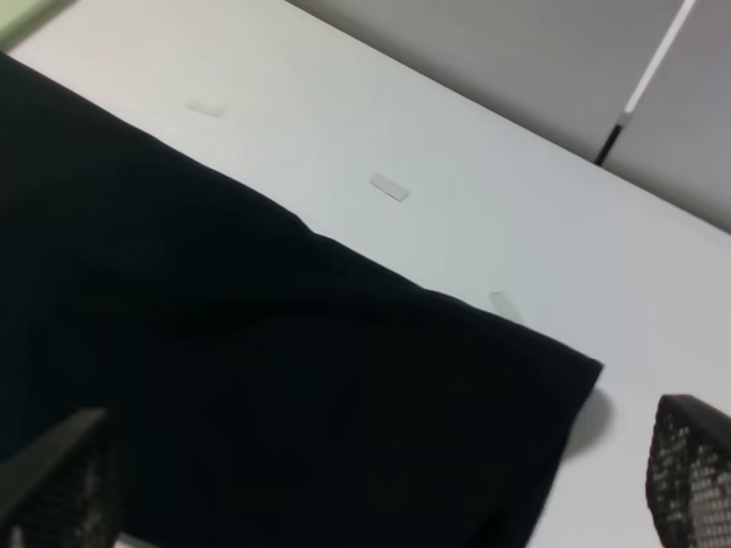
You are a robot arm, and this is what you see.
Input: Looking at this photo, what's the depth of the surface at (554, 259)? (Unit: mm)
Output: 491 millimetres.
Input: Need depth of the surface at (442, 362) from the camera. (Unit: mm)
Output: 442 millimetres.
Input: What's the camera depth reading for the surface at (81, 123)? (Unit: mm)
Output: 520 millimetres.
